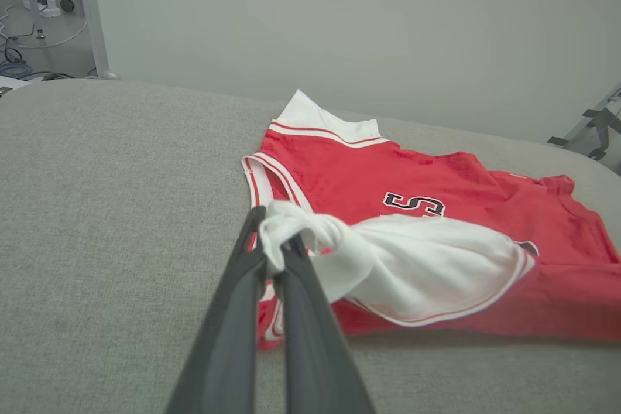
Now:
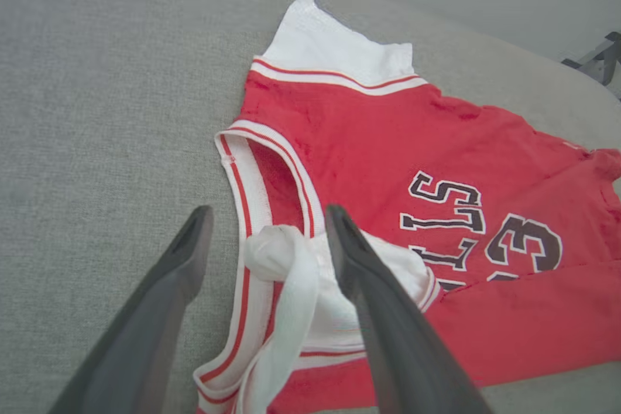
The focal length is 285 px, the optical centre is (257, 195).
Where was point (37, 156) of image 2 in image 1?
[80, 284]
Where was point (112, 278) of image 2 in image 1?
[137, 400]
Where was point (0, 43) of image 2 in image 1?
[57, 188]
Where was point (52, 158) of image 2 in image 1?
[92, 286]
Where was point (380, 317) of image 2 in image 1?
on the gripper
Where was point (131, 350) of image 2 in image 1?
on the gripper
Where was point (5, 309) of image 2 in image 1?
out of view
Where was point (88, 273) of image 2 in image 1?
[116, 396]
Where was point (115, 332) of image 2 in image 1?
on the gripper
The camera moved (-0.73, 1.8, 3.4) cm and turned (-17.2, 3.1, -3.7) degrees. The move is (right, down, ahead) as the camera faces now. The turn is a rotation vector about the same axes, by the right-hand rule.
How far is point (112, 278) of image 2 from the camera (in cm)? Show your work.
In image 1: (137, 400)
Lens distortion: too large to triangulate
Depth by eye ≈ 15.3 cm
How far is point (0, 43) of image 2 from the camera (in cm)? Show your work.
In image 1: (57, 188)
Lens distortion: too large to triangulate
Depth by eye ≈ 19.3 cm
